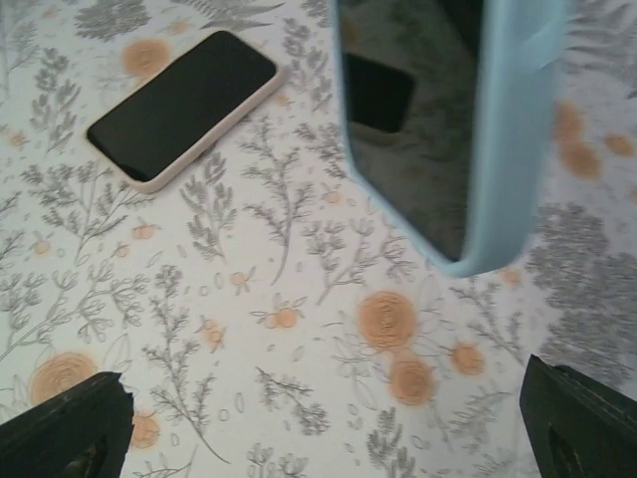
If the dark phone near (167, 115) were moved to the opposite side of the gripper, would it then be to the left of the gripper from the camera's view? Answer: no
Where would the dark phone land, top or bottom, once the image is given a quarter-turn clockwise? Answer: top
